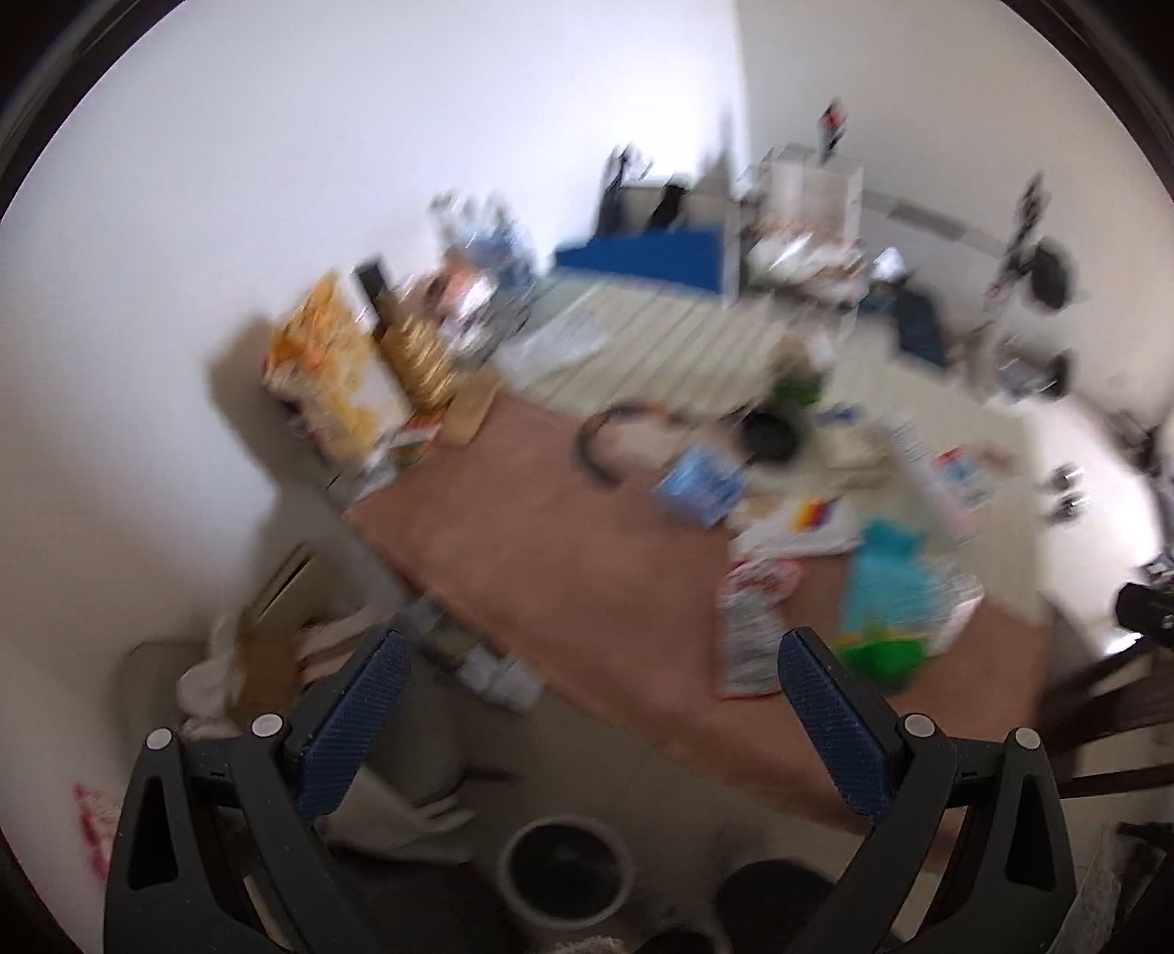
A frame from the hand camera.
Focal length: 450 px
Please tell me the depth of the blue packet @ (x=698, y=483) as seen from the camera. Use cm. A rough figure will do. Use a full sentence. The camera is separated from the blue packet @ (x=698, y=483) by 54 centimetres.
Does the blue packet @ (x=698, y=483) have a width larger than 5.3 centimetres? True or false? True.
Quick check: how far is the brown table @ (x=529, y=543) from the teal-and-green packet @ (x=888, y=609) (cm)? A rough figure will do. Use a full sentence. A string stretched from the brown table @ (x=529, y=543) to the teal-and-green packet @ (x=888, y=609) would measure 41 centimetres.
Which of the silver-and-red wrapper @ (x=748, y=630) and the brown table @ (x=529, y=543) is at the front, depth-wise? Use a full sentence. Of the brown table @ (x=529, y=543) and the silver-and-red wrapper @ (x=748, y=630), the one nearer the lens is the silver-and-red wrapper.
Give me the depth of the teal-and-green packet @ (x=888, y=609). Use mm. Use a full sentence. Relative to the camera, the teal-and-green packet @ (x=888, y=609) sits at a depth of 368 millimetres.
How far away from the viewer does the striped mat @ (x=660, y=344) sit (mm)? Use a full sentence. Looking through the camera, the striped mat @ (x=660, y=344) is about 733 millimetres away.
